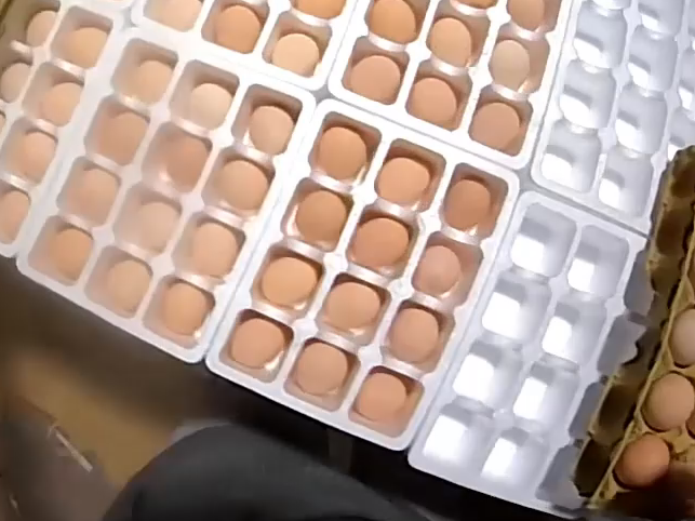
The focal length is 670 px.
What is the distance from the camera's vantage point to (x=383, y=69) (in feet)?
1.84

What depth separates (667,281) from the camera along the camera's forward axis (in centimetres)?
50.8

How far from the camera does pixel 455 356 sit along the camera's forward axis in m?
0.54

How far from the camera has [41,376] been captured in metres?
1.38

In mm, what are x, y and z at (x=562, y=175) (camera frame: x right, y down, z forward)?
(198, -66, 581)

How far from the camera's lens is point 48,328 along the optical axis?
4.494 feet

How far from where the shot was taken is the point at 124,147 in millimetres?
554

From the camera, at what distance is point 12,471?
1352 millimetres

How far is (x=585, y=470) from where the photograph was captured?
1.701ft

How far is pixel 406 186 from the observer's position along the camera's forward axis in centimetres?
58.5

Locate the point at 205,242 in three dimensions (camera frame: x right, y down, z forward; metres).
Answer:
(-0.125, -0.016, 0.580)
